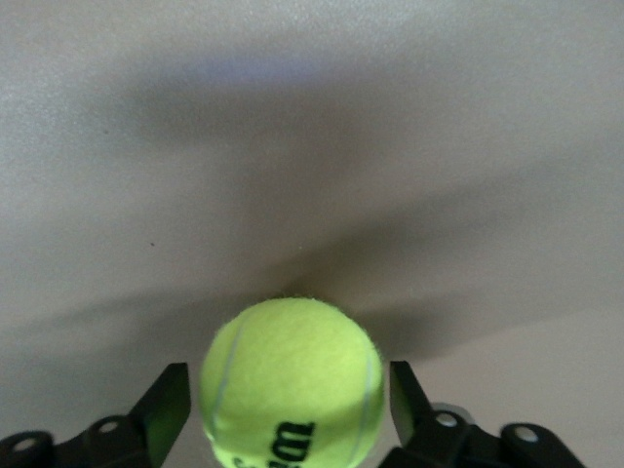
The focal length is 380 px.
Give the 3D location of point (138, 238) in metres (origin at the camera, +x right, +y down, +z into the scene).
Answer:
(-0.070, 0.001, 0.150)

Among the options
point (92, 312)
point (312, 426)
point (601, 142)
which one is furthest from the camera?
point (92, 312)

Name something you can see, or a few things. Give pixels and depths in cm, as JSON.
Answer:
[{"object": "tennis ball", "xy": [291, 379], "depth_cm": 11.1}]

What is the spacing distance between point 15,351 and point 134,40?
0.516 feet

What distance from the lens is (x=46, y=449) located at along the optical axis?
99 millimetres

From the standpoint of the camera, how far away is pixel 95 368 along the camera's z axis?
18.3 centimetres

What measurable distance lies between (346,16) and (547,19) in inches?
2.42

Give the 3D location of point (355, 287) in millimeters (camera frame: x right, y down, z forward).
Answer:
(17, 22, 160)

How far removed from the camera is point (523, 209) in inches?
5.61

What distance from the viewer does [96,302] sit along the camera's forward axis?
0.165 meters

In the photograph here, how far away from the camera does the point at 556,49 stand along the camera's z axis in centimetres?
11.8

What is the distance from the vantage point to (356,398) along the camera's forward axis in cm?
11.5

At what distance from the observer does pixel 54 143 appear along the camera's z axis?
5.27 inches

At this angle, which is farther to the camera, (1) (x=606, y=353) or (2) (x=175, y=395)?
(1) (x=606, y=353)

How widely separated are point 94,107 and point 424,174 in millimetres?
118

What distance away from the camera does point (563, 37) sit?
11.7 centimetres

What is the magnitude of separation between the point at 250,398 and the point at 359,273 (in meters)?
0.068

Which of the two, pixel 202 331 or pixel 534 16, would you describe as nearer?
pixel 534 16
